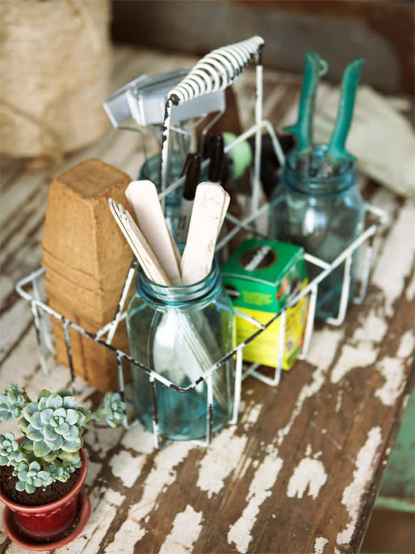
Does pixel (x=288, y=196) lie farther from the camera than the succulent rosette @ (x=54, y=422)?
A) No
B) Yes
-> B
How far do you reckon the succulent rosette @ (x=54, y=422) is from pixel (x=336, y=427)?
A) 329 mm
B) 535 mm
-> A
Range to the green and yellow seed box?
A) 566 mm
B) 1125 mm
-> B
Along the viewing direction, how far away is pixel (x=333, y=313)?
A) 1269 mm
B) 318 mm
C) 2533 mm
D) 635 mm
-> A
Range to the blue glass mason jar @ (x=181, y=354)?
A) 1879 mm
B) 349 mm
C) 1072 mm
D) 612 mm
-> C
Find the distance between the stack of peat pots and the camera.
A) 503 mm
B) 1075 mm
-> B
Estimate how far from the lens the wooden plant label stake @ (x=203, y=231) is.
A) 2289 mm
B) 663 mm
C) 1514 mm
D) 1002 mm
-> D
